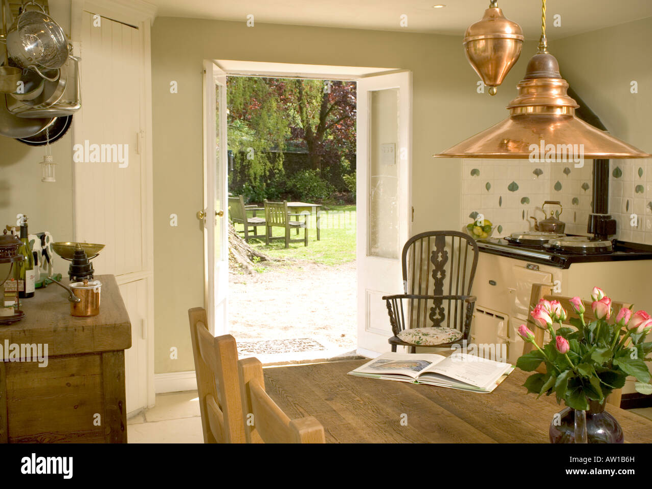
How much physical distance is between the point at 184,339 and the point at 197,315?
269 centimetres

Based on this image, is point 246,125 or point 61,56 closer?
point 61,56

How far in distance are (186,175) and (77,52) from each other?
1178 mm

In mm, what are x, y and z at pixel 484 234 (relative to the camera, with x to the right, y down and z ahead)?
(1211, -80, 5048)

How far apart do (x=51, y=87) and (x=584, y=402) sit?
2385 millimetres

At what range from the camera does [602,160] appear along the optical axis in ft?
15.1

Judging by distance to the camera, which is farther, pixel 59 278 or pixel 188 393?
pixel 188 393

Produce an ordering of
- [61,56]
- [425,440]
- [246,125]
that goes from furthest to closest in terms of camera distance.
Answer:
1. [246,125]
2. [61,56]
3. [425,440]

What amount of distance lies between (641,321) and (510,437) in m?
0.45

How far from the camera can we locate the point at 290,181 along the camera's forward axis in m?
10.9

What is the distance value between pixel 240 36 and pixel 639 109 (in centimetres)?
271

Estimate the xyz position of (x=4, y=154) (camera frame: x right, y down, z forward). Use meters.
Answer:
(-1.57, -0.44, 3.23)

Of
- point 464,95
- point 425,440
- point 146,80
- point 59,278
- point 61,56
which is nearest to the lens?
point 425,440

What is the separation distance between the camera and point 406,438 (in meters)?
1.70

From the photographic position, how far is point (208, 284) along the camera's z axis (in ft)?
14.9

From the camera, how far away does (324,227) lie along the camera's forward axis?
11.0 m

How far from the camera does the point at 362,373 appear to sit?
2.29m

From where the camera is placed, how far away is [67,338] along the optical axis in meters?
2.16

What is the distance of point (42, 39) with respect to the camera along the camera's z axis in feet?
8.13

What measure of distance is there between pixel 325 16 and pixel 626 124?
2.16 m

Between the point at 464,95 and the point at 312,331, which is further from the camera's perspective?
the point at 312,331

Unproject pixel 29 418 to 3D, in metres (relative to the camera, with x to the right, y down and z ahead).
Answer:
(-0.97, 0.57, 2.17)

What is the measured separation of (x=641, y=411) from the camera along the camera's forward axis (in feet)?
13.5
